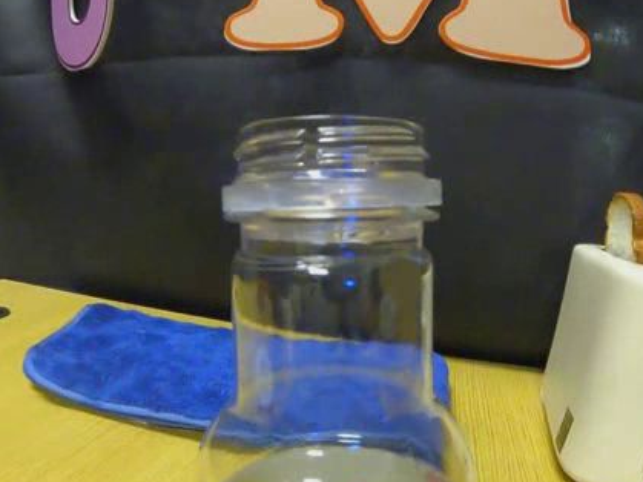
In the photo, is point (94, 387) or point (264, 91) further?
point (264, 91)

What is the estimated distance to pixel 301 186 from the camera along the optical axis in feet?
0.274

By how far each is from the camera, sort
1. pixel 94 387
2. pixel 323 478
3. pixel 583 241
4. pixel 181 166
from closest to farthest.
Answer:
pixel 323 478
pixel 94 387
pixel 583 241
pixel 181 166

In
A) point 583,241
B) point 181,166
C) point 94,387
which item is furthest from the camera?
point 181,166

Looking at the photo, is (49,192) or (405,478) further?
(49,192)

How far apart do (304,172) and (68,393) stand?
326 millimetres

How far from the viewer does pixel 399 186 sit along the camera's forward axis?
85mm

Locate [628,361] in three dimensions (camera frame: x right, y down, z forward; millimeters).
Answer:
(169, 70, 222)

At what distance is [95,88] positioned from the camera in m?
0.537

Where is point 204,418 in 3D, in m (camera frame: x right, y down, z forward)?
(-0.078, 0.129, 0.293)

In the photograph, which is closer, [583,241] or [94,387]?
[94,387]

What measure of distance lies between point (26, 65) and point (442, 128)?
559 mm

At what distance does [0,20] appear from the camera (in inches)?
21.75

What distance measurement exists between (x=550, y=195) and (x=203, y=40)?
0.401m

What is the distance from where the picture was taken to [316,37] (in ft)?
1.479

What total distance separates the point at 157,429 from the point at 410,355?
0.911 ft

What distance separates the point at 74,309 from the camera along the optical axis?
1.869ft

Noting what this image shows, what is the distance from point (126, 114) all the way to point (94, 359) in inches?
12.96

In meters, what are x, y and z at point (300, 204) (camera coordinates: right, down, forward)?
(-0.004, -0.007, 0.083)

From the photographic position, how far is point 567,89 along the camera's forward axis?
396mm

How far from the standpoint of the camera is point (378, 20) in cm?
43.1

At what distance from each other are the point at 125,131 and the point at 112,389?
352mm

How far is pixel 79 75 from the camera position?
1.766 feet
